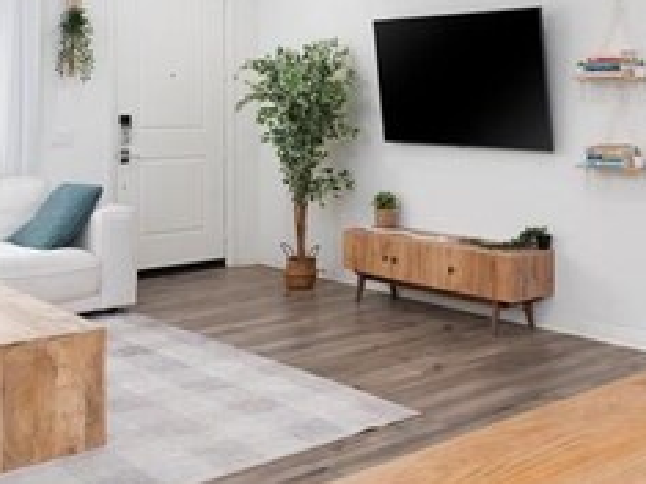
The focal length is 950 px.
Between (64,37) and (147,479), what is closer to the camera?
(147,479)

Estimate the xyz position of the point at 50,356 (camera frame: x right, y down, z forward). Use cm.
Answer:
(-98, 40, 368)

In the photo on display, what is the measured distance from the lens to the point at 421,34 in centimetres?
602

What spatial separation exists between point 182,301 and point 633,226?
301 centimetres

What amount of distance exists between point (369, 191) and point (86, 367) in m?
3.42

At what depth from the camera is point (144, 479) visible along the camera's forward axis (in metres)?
3.56

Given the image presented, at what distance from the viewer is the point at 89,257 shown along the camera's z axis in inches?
234

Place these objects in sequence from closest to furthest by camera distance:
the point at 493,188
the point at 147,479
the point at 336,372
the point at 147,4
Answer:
the point at 147,479
the point at 336,372
the point at 493,188
the point at 147,4

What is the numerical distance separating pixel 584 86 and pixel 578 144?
330 millimetres

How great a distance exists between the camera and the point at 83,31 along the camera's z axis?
6708 mm

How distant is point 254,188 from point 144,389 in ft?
11.4

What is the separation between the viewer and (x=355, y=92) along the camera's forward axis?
6.83 meters

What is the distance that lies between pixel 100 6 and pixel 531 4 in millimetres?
3219

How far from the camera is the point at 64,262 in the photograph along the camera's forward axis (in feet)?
19.0

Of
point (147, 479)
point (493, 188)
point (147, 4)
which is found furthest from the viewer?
point (147, 4)

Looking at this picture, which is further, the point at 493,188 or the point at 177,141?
the point at 177,141

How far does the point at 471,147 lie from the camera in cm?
596

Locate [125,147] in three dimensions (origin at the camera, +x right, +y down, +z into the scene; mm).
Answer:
(-1439, -720, 7186)

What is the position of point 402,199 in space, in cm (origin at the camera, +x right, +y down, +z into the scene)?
(56, -30, 657)

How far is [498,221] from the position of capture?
231 inches

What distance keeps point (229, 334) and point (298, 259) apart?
49.9 inches

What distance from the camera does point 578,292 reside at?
17.7 feet

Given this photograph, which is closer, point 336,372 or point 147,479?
point 147,479
